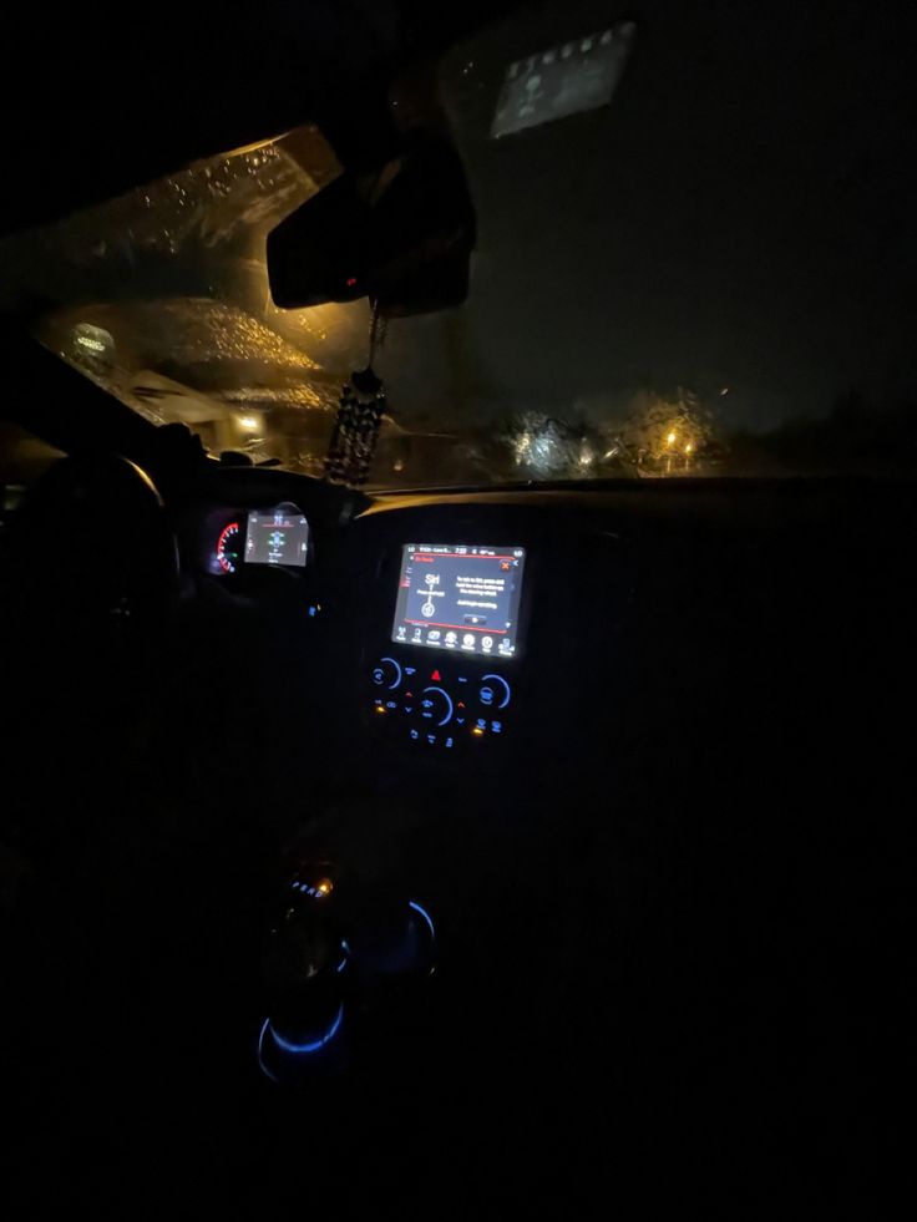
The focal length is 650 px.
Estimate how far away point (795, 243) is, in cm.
88.7
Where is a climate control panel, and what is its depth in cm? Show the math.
Position in the image: (439, 701)
Edge pixels: (368, 694), (512, 710)
Size in the image = sqrt((512 - 368)**2 + (710 - 694)**2) = 145 px
Real size ~ 18.5 cm
Depth = focal length * real size / size in the image = 650 * 18.5 / 145 = 82.9 cm
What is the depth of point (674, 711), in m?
0.71
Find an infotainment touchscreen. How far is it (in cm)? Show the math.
Position in the image: (460, 598)
Edge pixels: (398, 594), (518, 602)
Size in the image = sqrt((518 - 398)**2 + (602 - 594)**2) = 120 px
Real size ~ 15.6 cm
Depth = focal length * real size / size in the image = 650 * 15.6 / 120 = 84.5 cm
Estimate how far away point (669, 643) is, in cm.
72.6
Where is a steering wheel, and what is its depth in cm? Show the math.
Position in the image: (95, 546)
Edge pixels: (81, 456), (110, 625)
Size in the image = sqrt((110 - 81)**2 + (625 - 456)**2) = 171 px
Real size ~ 27.9 cm
Depth = focal length * real size / size in the image = 650 * 27.9 / 171 = 106.1 cm
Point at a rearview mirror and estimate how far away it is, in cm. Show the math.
Position in the image: (380, 236)
Edge pixels: (270, 283), (470, 198)
Size in the image = sqrt((470 - 270)**2 + (283 - 198)**2) = 217 px
Real size ~ 26.4 cm
Depth = focal length * real size / size in the image = 650 * 26.4 / 217 = 79.1 cm
